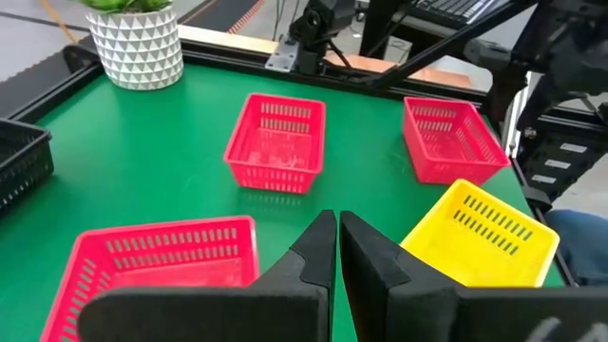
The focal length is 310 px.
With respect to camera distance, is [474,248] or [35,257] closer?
[35,257]

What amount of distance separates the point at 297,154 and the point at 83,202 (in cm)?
27.3

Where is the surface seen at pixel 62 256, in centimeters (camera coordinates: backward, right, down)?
(-30.7, -24.7, 8.4)

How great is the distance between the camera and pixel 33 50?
90.36 inches

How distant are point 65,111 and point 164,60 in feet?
0.559

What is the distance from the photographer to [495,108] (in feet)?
1.845

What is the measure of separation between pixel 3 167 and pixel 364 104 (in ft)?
1.662

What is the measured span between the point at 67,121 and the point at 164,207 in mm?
241

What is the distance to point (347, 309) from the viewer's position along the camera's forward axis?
29.7 centimetres

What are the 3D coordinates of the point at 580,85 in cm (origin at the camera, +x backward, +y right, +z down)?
(-31.5, 28.5, -9.1)

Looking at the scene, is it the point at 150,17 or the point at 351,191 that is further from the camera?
the point at 150,17

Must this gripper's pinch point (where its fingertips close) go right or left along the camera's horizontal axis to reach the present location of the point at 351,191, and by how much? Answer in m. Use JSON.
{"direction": "right", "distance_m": 0.051}

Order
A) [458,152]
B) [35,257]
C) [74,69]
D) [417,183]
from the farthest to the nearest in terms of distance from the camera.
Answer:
[74,69] > [458,152] > [417,183] > [35,257]

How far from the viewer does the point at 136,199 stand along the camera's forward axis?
36.8 centimetres

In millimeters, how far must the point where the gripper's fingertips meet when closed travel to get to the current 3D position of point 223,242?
223

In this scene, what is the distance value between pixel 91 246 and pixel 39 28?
3.343 m

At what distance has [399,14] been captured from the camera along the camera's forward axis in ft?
2.500

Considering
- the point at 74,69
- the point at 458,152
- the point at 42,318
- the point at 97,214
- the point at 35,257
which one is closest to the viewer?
the point at 42,318

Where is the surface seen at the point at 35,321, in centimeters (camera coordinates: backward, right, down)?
(-26.4, -23.5, 12.8)

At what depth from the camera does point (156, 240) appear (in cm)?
28.7

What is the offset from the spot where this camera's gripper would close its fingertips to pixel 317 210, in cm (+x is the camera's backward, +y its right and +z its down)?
(-27.3, 0.4, 2.6)

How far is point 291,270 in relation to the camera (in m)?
0.065

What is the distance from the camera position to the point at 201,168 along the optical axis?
41.3cm

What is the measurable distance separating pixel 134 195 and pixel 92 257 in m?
0.116

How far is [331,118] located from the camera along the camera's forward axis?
1.730 ft

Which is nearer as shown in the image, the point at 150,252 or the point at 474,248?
the point at 150,252

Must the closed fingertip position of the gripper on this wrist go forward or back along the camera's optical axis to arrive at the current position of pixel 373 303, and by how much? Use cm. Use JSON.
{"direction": "back", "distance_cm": 4.4}
